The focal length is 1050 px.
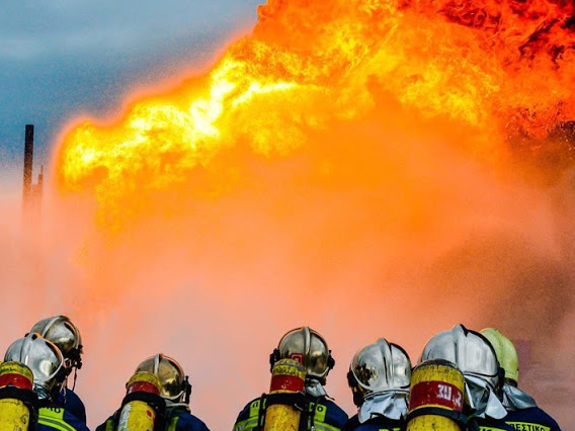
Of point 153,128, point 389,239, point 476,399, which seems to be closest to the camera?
point 476,399

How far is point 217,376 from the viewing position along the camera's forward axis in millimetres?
16905

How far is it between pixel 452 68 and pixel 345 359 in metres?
5.18

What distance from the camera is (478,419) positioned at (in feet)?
15.9

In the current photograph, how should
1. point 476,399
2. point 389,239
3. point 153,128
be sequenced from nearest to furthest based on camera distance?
point 476,399, point 153,128, point 389,239

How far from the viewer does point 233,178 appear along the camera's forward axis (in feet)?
61.2

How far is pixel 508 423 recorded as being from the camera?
18.8 feet

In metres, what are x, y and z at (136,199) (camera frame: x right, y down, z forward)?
(-2.62, -0.27, 18.18)

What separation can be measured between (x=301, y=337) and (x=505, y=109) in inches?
462

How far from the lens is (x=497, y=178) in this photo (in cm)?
2207

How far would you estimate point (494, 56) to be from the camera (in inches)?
698

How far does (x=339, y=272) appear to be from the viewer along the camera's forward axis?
64.5ft

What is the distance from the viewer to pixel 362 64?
682 inches

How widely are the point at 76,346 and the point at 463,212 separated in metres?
13.8

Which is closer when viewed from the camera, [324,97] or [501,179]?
[324,97]

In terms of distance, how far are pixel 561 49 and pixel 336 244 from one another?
5.40 meters

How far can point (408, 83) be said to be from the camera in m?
17.8

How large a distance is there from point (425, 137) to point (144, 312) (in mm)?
6260

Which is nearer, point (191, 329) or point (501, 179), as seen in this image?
point (191, 329)

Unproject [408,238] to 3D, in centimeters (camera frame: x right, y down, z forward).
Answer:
(243, 46, 2103)

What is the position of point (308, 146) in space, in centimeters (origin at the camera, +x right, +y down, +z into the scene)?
(37, -125, 1879)

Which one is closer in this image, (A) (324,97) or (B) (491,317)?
(A) (324,97)

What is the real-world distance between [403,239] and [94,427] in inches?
296
